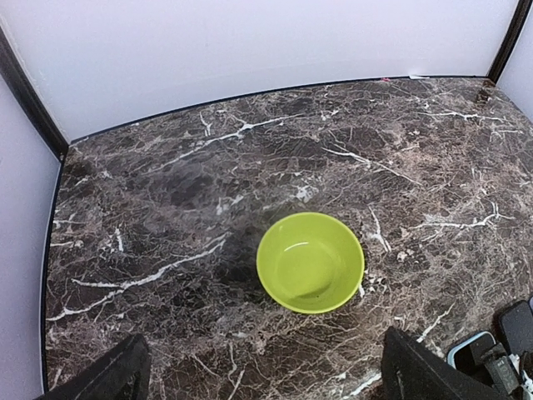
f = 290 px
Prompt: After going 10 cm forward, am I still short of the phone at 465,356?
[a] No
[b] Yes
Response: [a]

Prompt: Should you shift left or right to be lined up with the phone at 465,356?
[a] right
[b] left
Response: [a]

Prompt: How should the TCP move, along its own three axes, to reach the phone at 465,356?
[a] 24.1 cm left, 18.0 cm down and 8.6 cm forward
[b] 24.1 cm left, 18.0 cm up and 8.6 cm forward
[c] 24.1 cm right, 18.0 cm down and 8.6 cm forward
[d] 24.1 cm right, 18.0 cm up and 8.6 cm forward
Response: [c]

